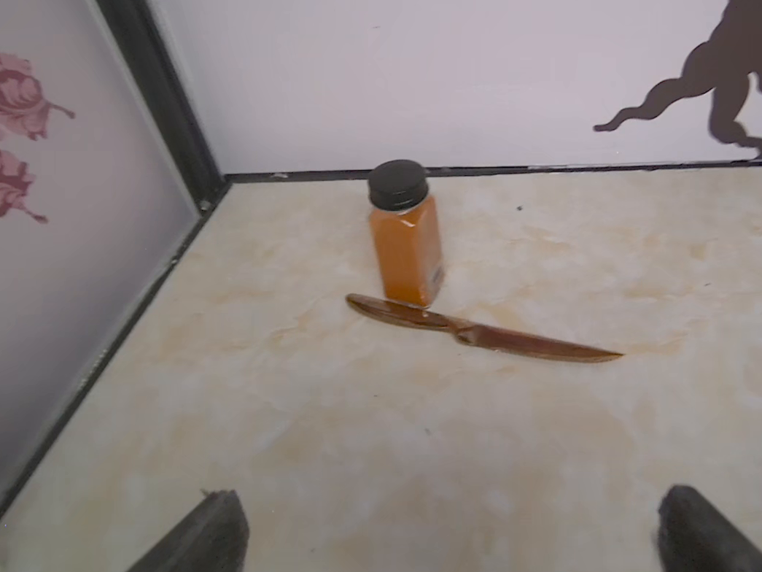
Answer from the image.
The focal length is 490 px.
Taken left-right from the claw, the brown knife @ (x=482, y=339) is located 3.1 centimetres right.
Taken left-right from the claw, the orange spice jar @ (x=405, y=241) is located 2.5 centimetres left.
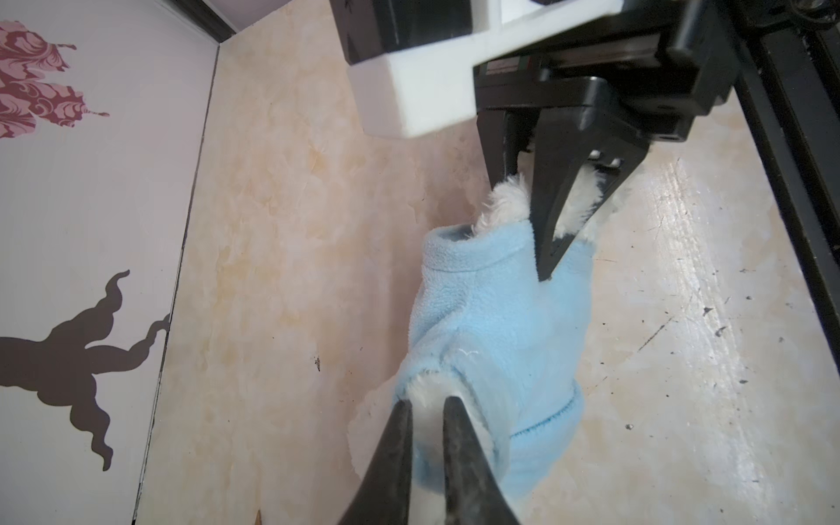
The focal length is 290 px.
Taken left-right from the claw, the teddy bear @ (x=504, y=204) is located 4.0 centimetres right.
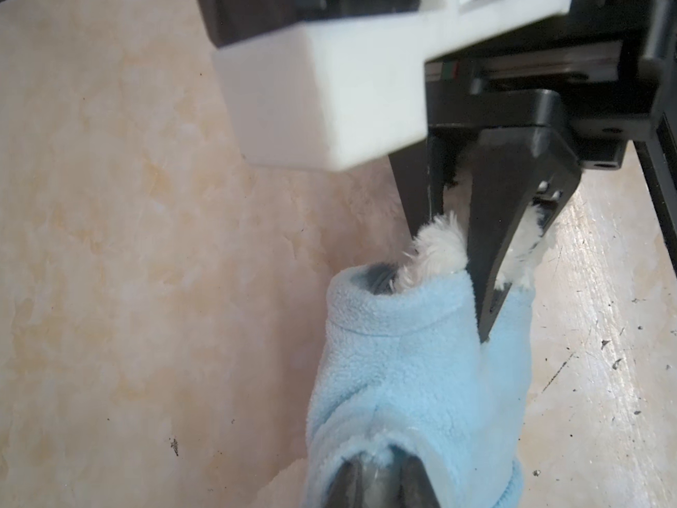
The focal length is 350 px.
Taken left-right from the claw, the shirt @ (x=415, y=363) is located 1.3 centimetres right.
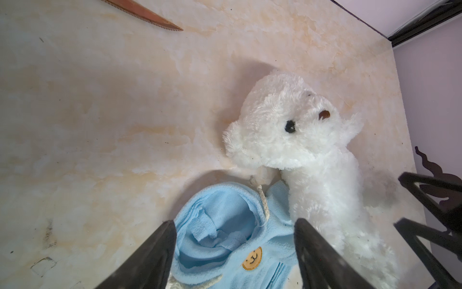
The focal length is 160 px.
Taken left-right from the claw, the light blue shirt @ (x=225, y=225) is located 0.9 centimetres left.
